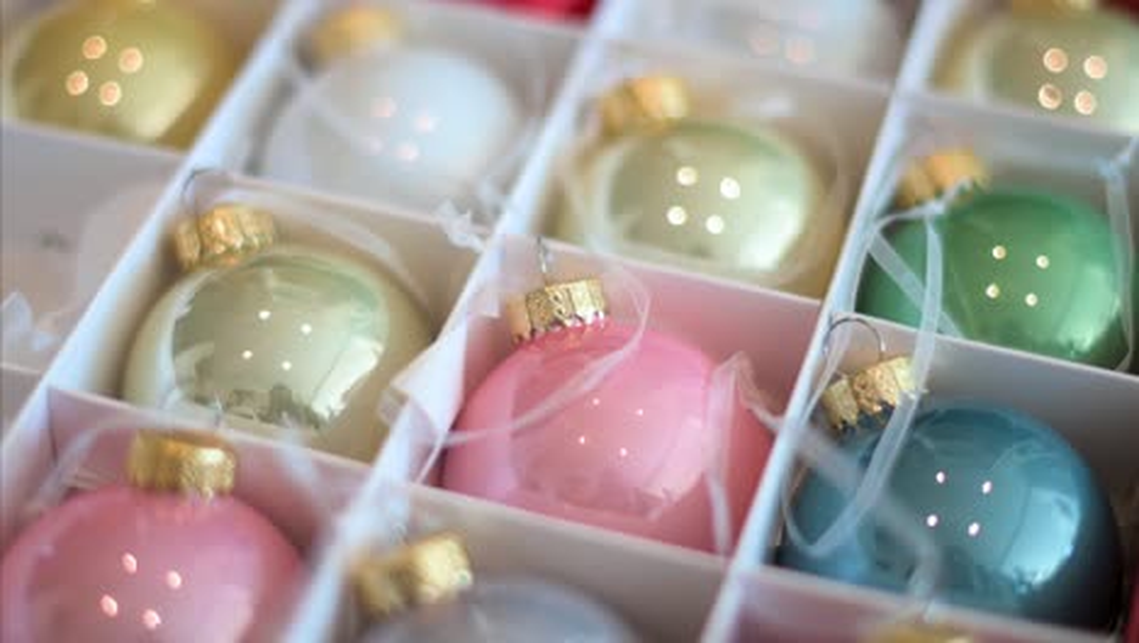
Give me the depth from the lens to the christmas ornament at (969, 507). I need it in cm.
45.4cm.
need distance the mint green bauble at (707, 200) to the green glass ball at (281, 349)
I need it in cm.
9.6cm.
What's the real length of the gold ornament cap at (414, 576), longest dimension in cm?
2.1cm.
